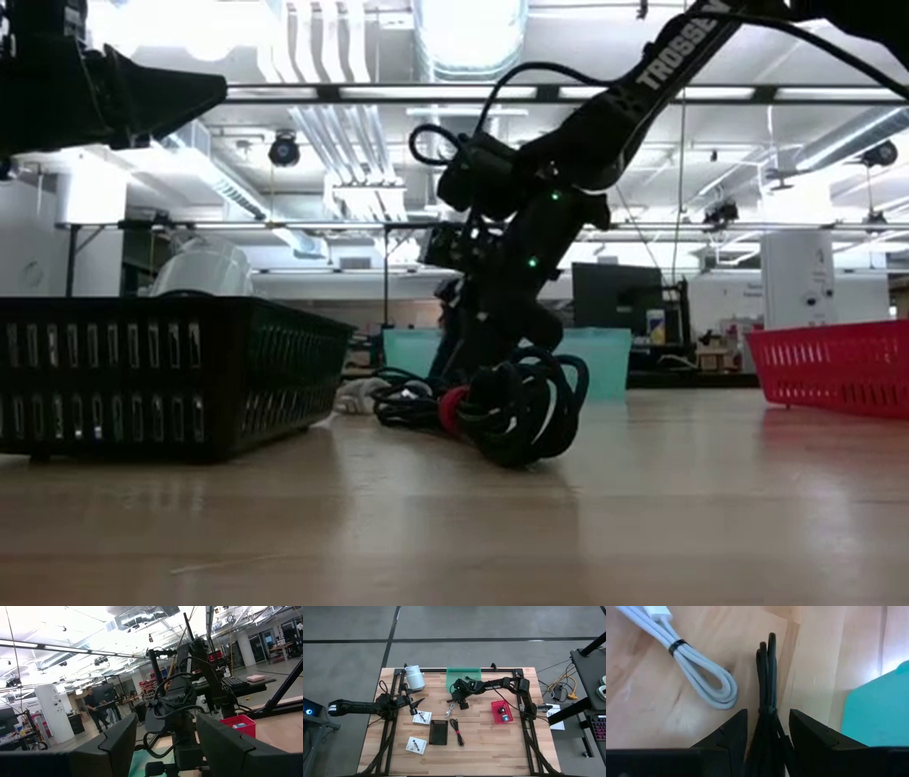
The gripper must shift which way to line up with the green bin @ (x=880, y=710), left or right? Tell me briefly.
right

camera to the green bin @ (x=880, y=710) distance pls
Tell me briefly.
Its depth is about 100 mm.

